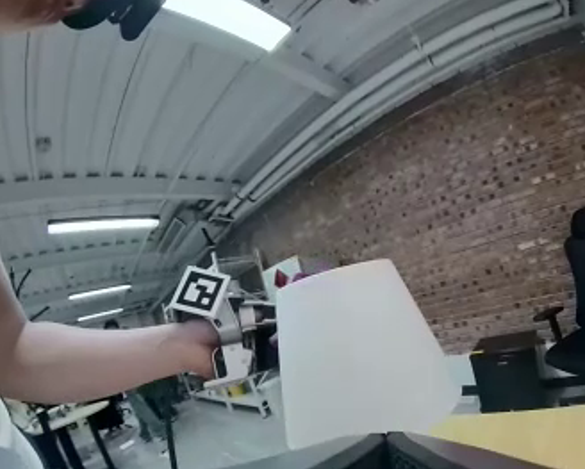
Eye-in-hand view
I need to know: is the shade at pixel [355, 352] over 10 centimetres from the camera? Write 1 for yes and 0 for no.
1
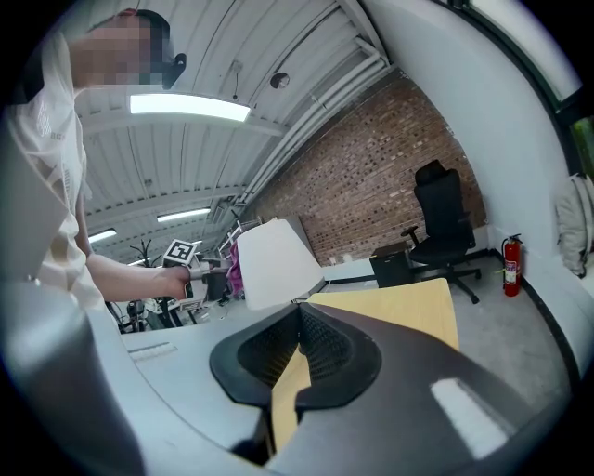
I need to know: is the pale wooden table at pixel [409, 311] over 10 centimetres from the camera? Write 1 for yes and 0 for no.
1
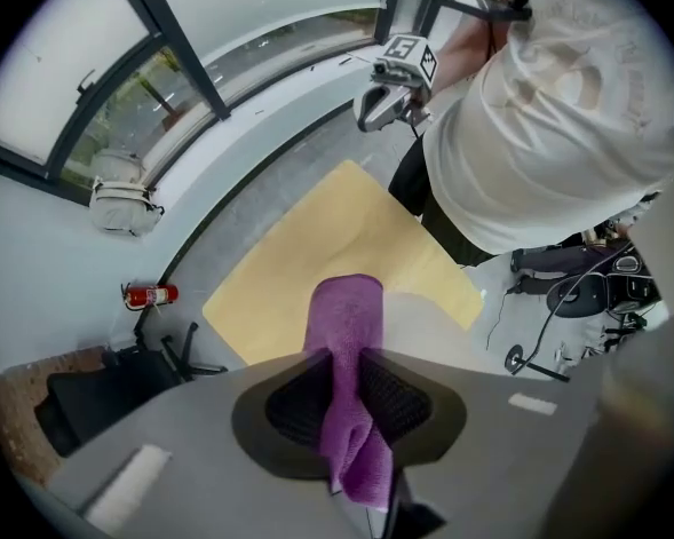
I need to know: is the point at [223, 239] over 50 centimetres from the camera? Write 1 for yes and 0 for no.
1
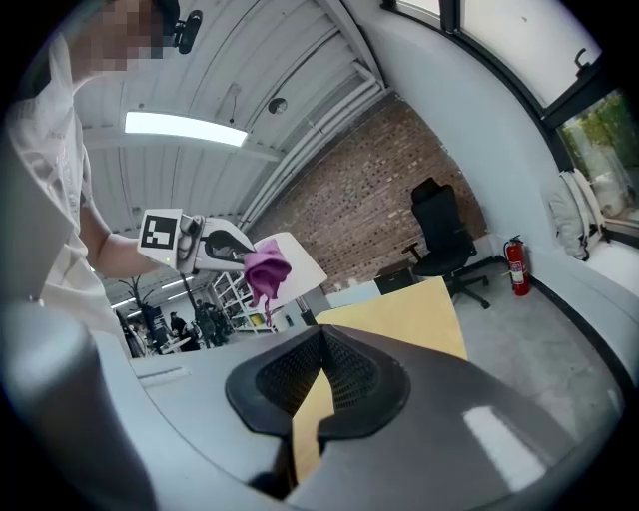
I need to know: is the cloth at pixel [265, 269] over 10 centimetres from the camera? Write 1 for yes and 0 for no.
1
